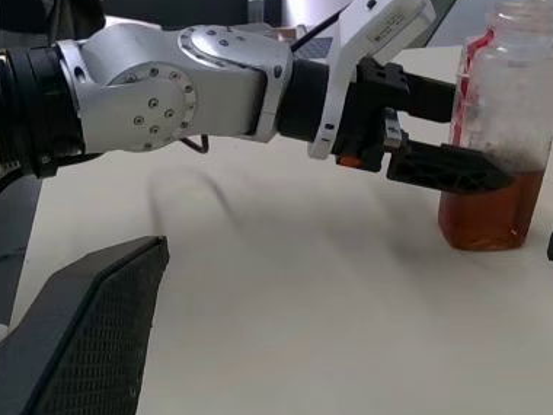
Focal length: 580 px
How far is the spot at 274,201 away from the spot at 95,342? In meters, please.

0.348 meters

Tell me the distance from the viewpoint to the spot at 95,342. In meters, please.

0.071 meters

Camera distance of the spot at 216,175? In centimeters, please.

45.2 centimeters

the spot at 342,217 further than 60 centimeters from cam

no

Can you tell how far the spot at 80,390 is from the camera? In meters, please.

0.067 meters

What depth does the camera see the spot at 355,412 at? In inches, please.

10.4 inches

